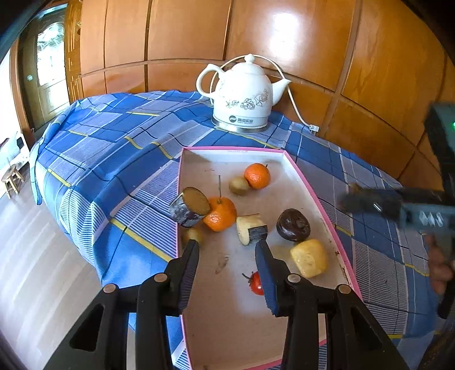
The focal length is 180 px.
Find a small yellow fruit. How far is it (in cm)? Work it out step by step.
Position in the image: (239, 186)
Edges: (232, 178), (246, 193)
Span in the image = sqrt((246 - 232)^2 + (193 - 178)^2) = 21 px
True span: about 2.8 cm
Distance from the camera = focal length * true span / span in the image = 180 * 2.8 / 21 = 24.0 cm
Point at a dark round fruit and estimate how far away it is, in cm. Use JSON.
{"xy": [293, 225], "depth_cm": 19.7}
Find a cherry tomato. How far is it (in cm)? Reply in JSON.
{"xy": [255, 281], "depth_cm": 14.9}
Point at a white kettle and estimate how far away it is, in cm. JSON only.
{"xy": [244, 96], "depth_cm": 34.2}
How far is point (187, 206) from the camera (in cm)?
16.2
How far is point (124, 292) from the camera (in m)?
0.07
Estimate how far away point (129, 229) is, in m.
0.19
